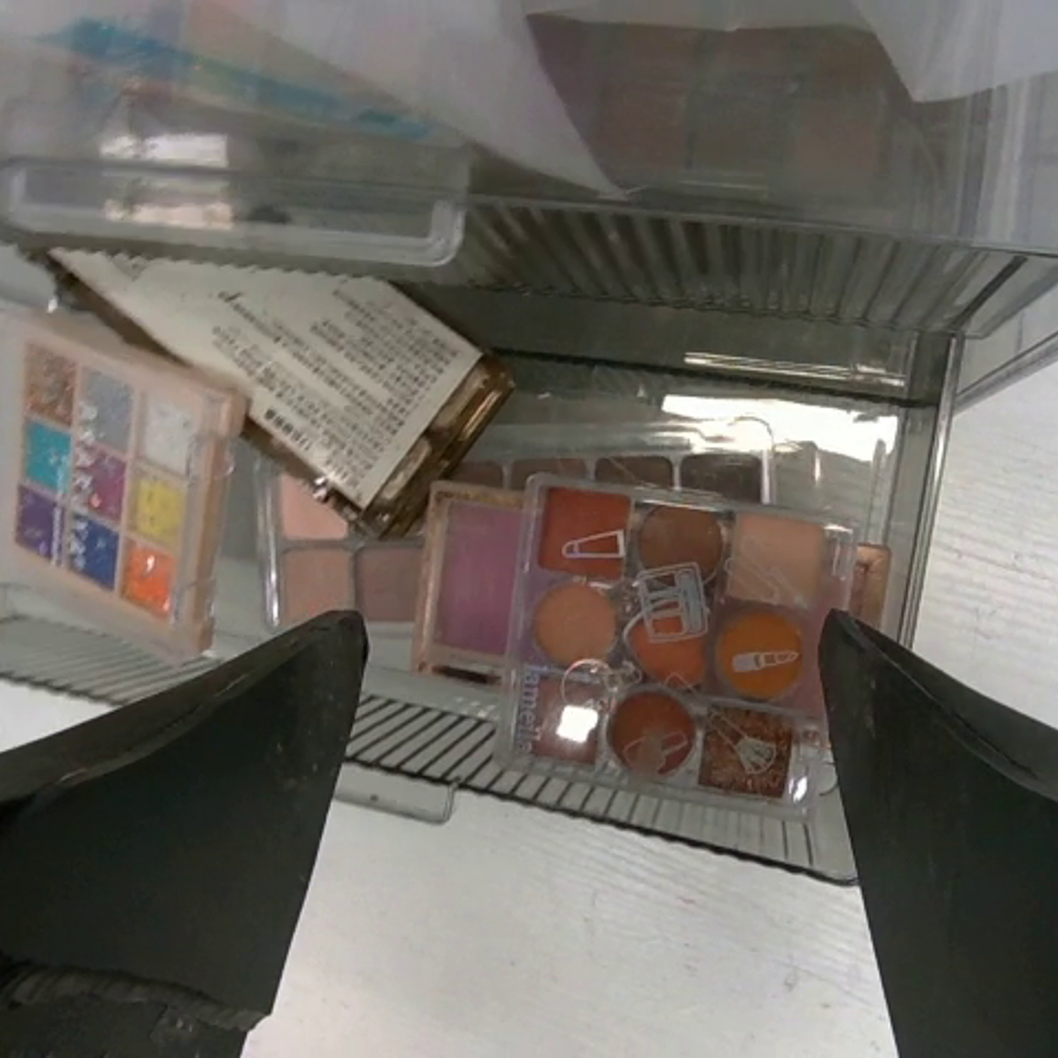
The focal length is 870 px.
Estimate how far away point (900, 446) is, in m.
0.216
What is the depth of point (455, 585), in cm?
19.0
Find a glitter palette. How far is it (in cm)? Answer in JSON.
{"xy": [109, 435], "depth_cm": 21.0}
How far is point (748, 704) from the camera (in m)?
0.186
